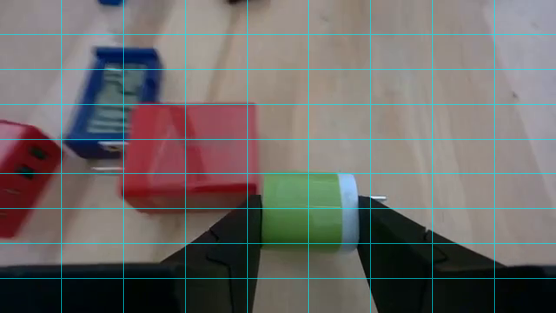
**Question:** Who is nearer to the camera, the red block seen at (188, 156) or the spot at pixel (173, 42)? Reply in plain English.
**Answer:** The closer one is the red block seen at (188, 156).

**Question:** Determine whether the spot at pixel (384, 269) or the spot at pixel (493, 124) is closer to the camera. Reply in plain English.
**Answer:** The spot at pixel (384, 269) sits closer.

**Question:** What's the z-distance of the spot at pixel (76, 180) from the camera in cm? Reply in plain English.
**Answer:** Roughly 13.5 centimeters from the viewpoint.

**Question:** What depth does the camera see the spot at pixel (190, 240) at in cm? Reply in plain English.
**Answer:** That's 12.6 centimeters.

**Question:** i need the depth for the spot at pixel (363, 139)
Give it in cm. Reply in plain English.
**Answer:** The depth is 15.7 centimeters.

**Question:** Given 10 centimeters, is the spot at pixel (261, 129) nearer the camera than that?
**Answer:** no

